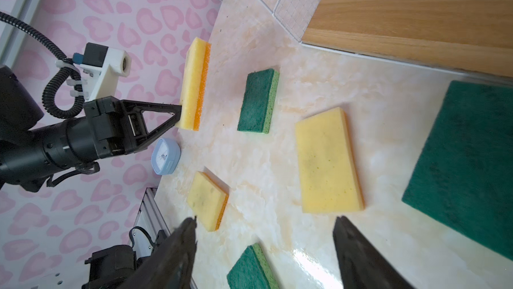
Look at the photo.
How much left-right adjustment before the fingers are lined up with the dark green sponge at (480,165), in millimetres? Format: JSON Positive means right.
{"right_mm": 173}
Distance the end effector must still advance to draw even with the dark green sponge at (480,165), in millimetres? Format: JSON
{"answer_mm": 56}
